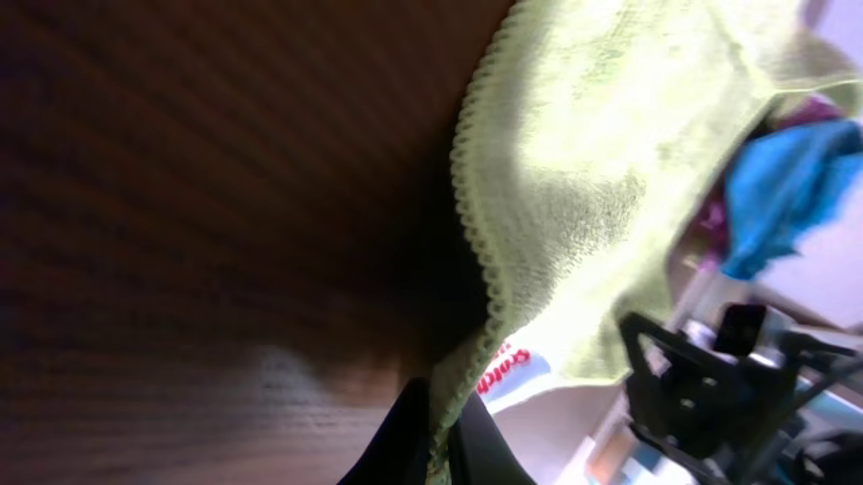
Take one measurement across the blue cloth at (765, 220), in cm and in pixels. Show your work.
Real size ≈ 17.4 cm
Edge pixels: (733, 276), (822, 123)
Apparent size = sqrt((822 - 733)^2 + (276 - 123)^2) = 177 px
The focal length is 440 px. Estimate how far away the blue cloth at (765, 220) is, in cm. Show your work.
Depth = focal length * real size / apparent size = 440 * 17.4 / 177 = 43.3 cm
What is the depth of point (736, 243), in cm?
45.3
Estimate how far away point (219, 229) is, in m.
0.061
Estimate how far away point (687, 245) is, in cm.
53.6
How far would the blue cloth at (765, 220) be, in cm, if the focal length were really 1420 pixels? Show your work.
Depth = focal length * real size / apparent size = 1420 * 17.4 / 177 = 139.6 cm
